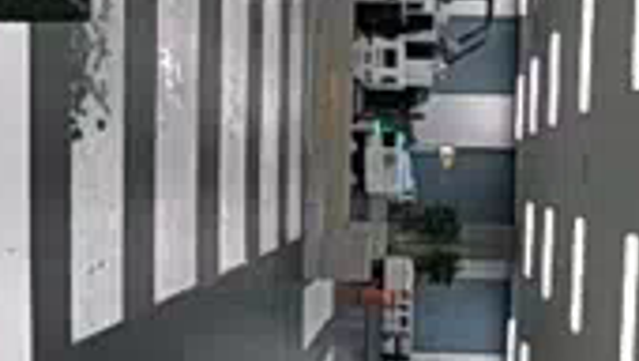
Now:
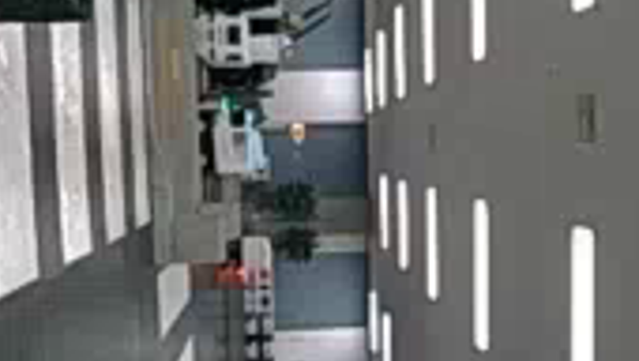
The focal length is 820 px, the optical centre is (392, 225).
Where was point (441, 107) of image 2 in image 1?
[595, 136]
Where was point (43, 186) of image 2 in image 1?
[205, 197]
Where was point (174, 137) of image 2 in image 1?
[328, 156]
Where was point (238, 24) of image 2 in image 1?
[395, 47]
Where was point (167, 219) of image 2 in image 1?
[316, 236]
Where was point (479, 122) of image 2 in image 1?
[635, 153]
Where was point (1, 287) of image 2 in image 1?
[162, 292]
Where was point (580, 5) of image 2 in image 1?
out of view
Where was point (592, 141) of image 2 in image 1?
out of view
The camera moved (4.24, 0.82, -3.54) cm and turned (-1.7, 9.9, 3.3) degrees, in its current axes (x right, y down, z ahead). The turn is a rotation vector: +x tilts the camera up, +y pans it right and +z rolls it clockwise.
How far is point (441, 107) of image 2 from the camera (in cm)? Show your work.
Match in image 1: (595, 136)
Lens distortion: small
Corrected for the turn = (595, 136) rotated by (1.7, -9.9, -3.3) degrees = (444, 107)
Disparity in x = 444 - 441 = 3 px, too small to triangulate
Depth ≈ 830.5 cm
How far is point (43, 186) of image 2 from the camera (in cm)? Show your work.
Match in image 1: (205, 197)
Lens distortion: small
Corrected for the turn = (205, 197) rotated by (1.7, -9.9, -3.3) degrees = (46, 186)
Disparity in x = 46 - 43 = 3 px, too small to triangulate
Depth ≈ 371.1 cm
